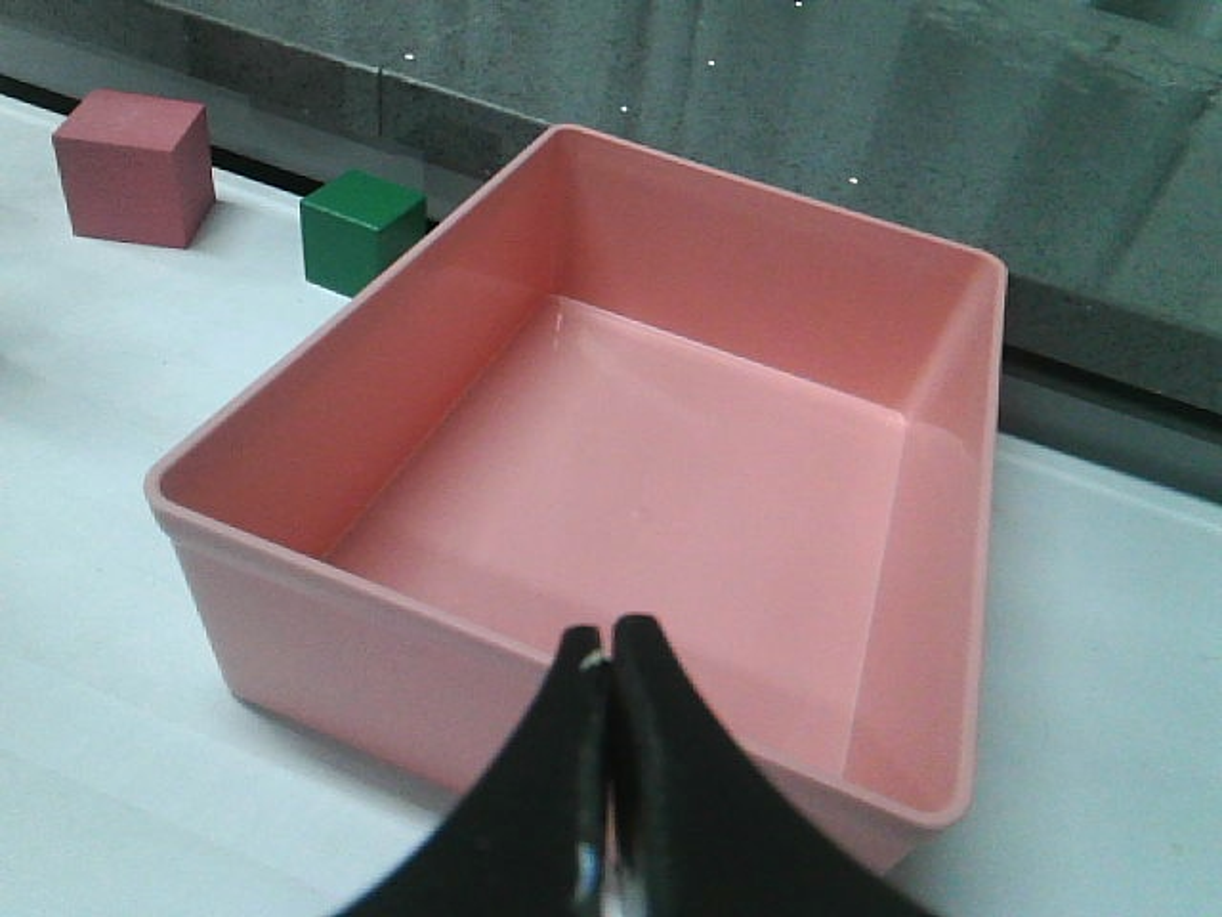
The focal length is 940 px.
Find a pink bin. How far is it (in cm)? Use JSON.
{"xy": [684, 392], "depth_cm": 49.9}
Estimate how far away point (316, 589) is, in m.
0.258
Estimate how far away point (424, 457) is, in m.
0.427
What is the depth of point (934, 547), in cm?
35.7
